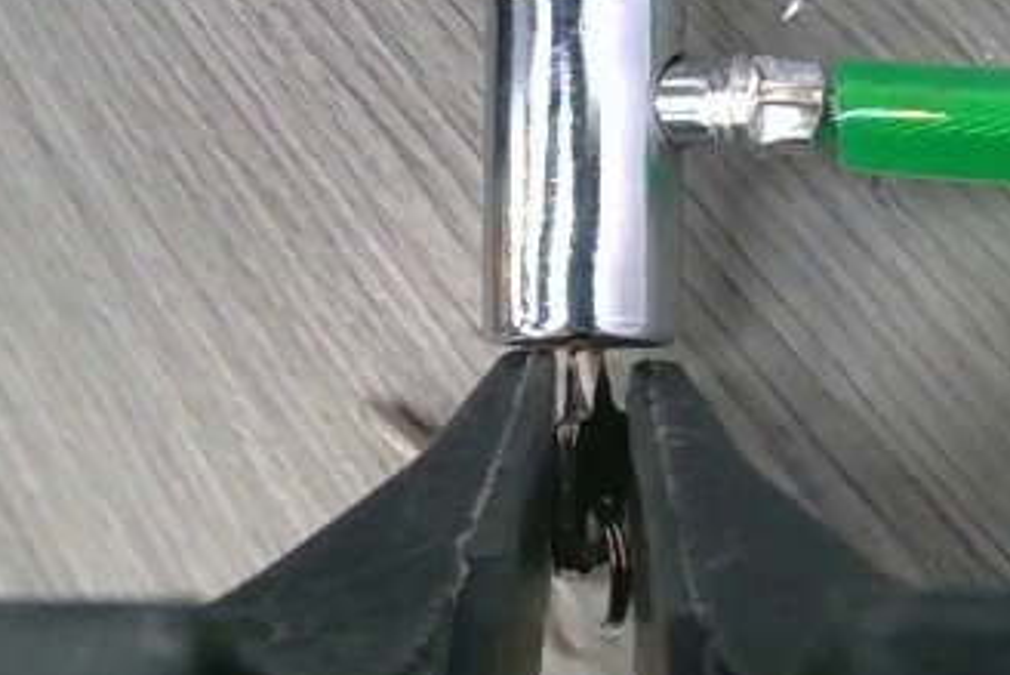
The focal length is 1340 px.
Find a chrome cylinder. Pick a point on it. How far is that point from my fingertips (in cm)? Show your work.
Where the fingertips would meet: pixel (580, 384), depth ~ 14.9 cm
Chrome cylinder: pixel (586, 20), depth ~ 13.8 cm
Ahead = object depth - fingertip depth = 13.8 - 14.9 = -1.1 cm
Right of the fingertips ~ 0.1 cm
Down from the fingertips ~ -3.9 cm
Distance = sqrt(ahead**2 + right**2 + down**2) = sqrt((-1.1)**2 + 0.1**2 + (-3.9)**2) = 4.1 cm
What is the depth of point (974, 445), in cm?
15.1
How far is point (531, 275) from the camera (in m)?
0.136
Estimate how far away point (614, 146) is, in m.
0.137
